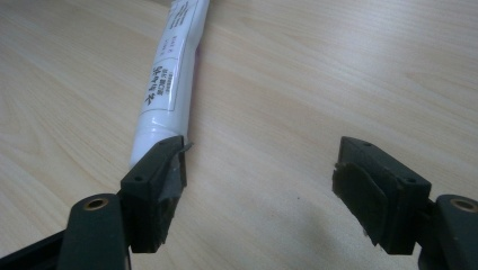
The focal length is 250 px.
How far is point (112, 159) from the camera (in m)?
0.160
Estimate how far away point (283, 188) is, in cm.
14.0
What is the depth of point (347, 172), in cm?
8.9
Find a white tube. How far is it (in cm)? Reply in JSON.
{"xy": [164, 119], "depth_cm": 13.9}
